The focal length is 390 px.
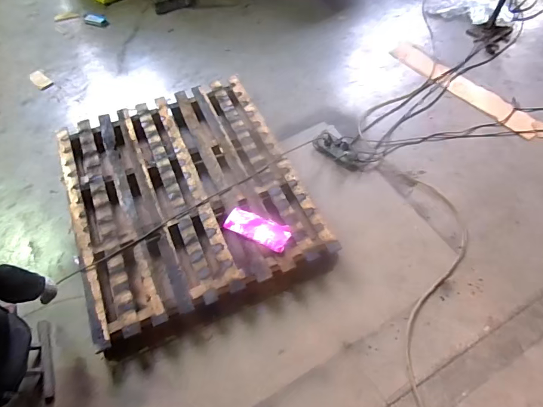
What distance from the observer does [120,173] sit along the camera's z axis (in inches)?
73.28

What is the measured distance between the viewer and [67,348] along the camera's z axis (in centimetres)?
146.6

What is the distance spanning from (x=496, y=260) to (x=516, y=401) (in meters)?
0.56

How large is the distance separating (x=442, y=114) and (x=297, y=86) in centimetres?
82.7

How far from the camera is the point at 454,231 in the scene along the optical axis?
5.675 ft

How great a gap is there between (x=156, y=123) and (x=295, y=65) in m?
0.94

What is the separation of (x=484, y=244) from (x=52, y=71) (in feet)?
8.70

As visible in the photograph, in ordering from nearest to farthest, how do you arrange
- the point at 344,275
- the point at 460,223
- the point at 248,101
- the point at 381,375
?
the point at 381,375, the point at 344,275, the point at 460,223, the point at 248,101

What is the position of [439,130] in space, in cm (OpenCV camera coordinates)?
(87.5, -38.1, 201.9)

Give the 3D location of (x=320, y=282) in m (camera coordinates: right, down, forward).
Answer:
(0.200, 0.323, 1.582)

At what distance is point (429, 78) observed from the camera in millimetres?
2294

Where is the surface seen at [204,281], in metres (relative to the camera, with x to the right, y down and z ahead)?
(-0.260, 0.305, 1.507)

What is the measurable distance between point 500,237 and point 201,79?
6.174 ft

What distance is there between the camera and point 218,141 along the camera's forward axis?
1.96 metres

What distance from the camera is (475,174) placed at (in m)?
1.83

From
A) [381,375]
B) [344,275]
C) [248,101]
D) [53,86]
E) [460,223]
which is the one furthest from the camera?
[53,86]

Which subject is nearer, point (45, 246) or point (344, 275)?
point (344, 275)

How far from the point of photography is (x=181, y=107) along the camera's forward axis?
2.11 m

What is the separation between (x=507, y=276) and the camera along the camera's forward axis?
1624 mm

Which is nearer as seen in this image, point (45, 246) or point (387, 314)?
point (387, 314)

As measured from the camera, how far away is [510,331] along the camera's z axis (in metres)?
1.47

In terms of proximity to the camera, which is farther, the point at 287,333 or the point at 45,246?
the point at 45,246

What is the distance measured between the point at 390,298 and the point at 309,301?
32.3 centimetres
